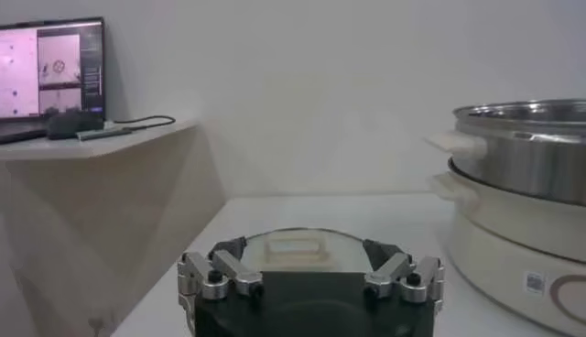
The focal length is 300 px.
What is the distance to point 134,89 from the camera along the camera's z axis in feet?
2.453

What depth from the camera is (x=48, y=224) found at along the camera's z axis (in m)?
0.892

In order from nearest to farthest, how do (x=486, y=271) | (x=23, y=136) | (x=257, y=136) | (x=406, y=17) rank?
(x=486, y=271)
(x=23, y=136)
(x=406, y=17)
(x=257, y=136)

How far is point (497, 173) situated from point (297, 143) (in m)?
0.465

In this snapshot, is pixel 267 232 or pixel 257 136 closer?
pixel 267 232

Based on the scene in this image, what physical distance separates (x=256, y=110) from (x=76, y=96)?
42.6 centimetres

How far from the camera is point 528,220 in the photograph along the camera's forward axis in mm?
300

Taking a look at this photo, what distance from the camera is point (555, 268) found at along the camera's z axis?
0.291 m

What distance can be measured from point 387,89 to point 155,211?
68.2 centimetres

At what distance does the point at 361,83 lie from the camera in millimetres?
674

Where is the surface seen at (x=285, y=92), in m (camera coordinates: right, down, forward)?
(-0.022, -0.181, 0.701)

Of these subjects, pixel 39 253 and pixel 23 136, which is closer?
pixel 23 136

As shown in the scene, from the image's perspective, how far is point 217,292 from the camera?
145mm

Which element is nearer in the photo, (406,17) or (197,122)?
(406,17)

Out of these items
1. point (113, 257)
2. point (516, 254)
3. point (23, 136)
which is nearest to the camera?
point (516, 254)

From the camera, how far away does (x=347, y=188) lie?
739 millimetres

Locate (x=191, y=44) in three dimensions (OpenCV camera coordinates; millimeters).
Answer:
(-240, -293, 700)

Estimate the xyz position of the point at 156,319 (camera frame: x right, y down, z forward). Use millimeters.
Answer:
(-183, 196, 394)

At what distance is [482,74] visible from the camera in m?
0.633

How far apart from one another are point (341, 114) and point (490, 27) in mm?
343

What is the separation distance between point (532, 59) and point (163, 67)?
810mm

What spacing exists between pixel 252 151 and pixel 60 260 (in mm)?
720

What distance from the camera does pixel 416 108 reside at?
2.204ft
